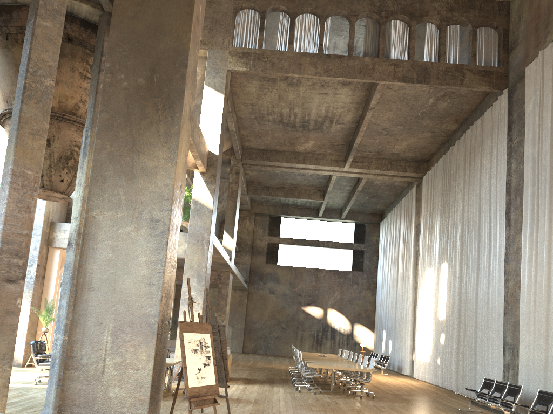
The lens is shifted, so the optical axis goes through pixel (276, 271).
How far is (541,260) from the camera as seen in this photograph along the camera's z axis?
10.6 m

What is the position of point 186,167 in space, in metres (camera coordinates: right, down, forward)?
(-1.26, -1.44, 6.60)

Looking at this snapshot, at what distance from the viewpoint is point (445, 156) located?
17972mm

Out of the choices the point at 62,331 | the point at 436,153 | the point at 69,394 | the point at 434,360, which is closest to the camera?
the point at 69,394

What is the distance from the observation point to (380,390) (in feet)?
47.4

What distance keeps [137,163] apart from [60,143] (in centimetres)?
320

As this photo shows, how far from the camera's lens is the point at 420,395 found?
13.7 meters

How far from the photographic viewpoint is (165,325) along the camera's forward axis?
6172 mm

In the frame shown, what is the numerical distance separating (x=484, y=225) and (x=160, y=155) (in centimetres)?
1084

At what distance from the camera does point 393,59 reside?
13.6 m

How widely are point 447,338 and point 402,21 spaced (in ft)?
33.0

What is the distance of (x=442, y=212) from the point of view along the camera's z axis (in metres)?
17.7

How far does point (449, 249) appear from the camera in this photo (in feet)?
54.5

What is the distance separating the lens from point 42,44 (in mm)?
5544

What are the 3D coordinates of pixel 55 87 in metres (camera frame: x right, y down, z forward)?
(-3.75, -3.11, 8.04)

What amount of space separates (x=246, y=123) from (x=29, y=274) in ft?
31.9

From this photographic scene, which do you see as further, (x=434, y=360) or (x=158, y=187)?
(x=434, y=360)

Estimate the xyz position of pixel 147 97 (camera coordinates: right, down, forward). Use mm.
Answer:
(-1685, -2268, 6182)

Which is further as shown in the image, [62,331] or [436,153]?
[436,153]

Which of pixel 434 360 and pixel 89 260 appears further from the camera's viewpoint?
pixel 434 360

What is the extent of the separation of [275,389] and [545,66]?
10.2m

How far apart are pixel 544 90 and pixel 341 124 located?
304 inches

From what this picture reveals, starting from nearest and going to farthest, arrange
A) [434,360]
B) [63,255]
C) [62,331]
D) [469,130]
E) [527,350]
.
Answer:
[62,331] < [527,350] < [63,255] < [469,130] < [434,360]
